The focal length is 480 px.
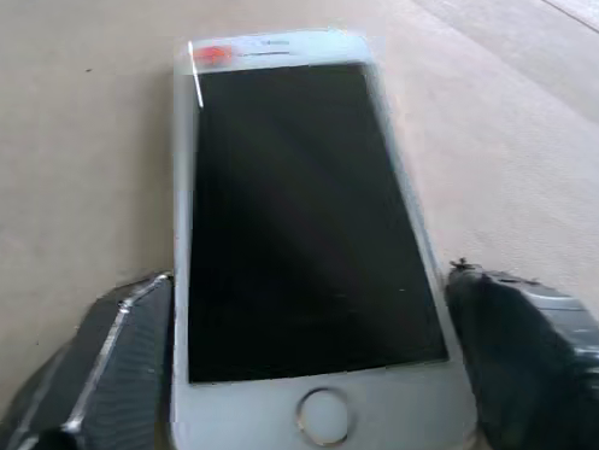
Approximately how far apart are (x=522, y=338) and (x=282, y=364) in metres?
0.041

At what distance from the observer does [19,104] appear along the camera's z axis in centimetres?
12.9

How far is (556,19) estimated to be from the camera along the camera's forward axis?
166 mm

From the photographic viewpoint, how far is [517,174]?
12.5 cm

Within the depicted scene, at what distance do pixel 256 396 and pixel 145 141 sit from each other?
7.4 centimetres

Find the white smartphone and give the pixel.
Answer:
[300, 237]

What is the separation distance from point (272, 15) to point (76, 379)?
134 mm

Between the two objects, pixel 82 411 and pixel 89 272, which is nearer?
pixel 82 411

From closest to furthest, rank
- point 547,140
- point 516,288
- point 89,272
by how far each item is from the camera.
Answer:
point 516,288 → point 89,272 → point 547,140

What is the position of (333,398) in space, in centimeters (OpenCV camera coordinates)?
(0.6, 3.1, 8.5)

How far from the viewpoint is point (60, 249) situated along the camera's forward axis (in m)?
0.103

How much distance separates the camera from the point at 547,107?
0.459 ft

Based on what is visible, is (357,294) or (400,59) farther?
(400,59)

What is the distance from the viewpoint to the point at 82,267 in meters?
0.101

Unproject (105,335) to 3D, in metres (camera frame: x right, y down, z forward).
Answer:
(-0.028, 0.016, 0.066)

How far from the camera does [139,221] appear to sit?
0.110 meters

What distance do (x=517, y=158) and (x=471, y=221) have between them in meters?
0.025

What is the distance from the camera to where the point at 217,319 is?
0.092 m
